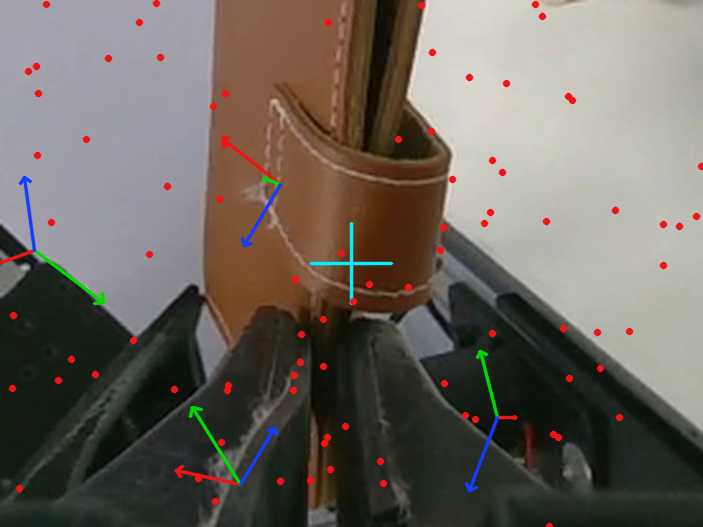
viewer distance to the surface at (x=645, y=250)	403 millimetres
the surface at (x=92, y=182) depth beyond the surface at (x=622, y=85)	382 millimetres
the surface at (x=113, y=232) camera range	791 millimetres
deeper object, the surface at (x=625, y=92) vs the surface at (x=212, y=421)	the surface at (x=625, y=92)
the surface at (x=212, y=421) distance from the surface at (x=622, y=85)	333 millimetres
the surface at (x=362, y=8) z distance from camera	123 millimetres
